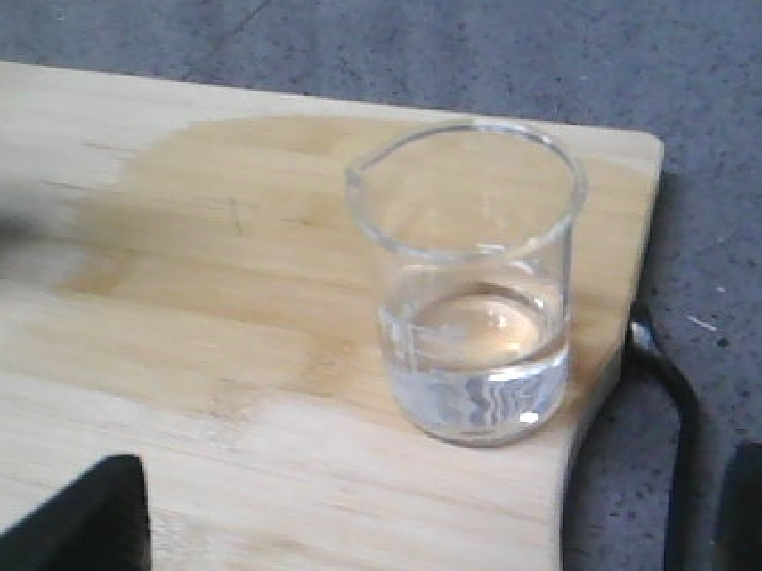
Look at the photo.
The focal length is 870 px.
the wooden board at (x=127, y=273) left/right from fingers (centimeters; positive means right): -9.1
the wooden board distance along gripper axis (centimeters): 14.2
